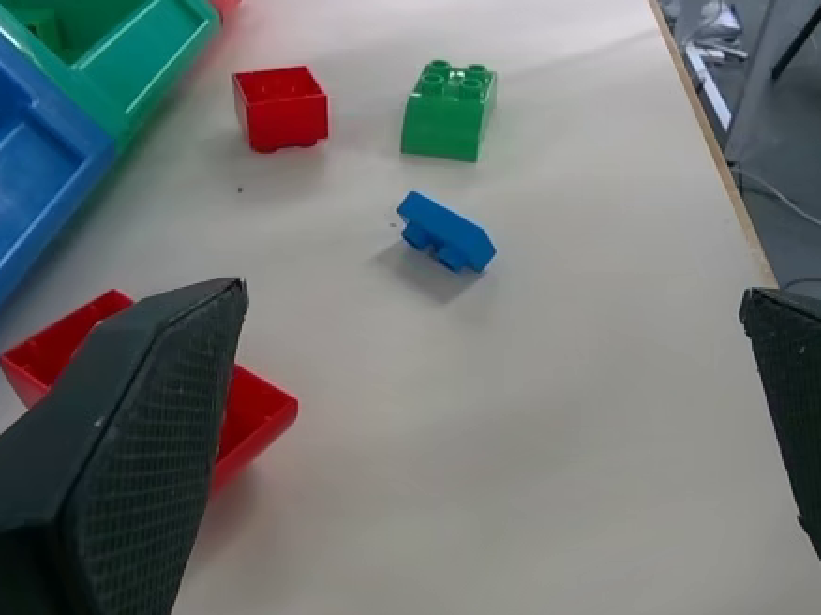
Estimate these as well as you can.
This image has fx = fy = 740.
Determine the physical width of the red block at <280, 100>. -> 3.4 cm.
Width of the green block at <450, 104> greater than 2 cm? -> Yes.
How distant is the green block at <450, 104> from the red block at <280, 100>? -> 6.6 cm.
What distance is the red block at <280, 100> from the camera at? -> 28.1 cm.
